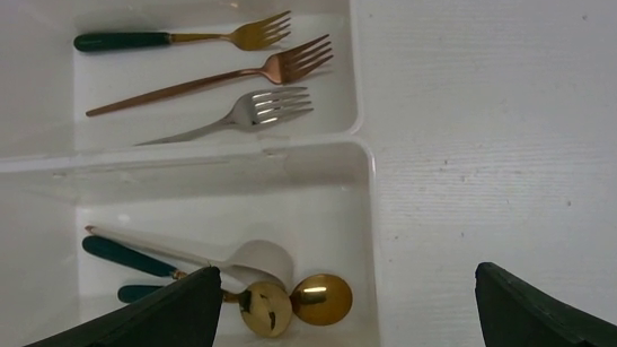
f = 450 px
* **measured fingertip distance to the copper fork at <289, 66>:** 26.3 cm
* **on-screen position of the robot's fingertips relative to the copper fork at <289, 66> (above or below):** below
